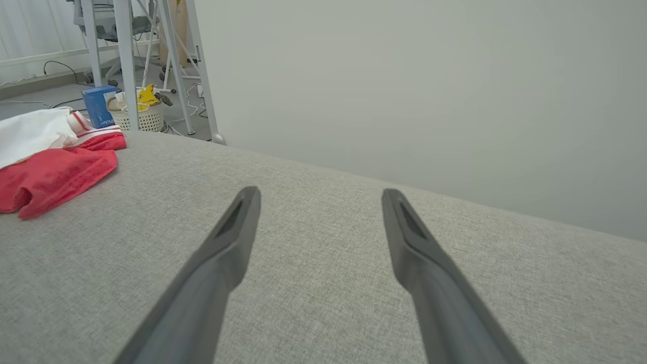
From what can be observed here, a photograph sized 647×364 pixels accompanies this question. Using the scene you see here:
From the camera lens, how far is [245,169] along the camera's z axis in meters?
0.349

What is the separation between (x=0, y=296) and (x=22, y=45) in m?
3.148

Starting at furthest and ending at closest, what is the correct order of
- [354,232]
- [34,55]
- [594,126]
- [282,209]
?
[34,55]
[594,126]
[282,209]
[354,232]

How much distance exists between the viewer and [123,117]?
4.338ft

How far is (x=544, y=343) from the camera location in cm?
16.8

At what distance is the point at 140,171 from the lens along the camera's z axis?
1.116 feet

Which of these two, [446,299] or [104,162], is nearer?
[446,299]

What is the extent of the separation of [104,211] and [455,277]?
0.303m

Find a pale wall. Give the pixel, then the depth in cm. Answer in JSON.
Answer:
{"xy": [442, 70], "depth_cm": 44.8}

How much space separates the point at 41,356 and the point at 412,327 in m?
0.203

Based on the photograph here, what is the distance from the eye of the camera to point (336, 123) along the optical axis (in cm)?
58.2

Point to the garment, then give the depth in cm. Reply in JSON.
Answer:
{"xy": [17, 175], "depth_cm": 28.0}

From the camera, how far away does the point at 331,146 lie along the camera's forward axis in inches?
24.04

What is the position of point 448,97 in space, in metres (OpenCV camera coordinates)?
(0.188, -0.128, 0.462)

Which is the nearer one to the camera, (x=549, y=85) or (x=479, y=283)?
(x=479, y=283)

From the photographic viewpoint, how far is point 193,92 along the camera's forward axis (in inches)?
83.19

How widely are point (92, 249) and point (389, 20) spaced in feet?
1.512

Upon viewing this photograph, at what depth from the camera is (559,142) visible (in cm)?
42.0

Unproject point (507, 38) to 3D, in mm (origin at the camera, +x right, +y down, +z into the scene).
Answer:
(238, -186, 393)
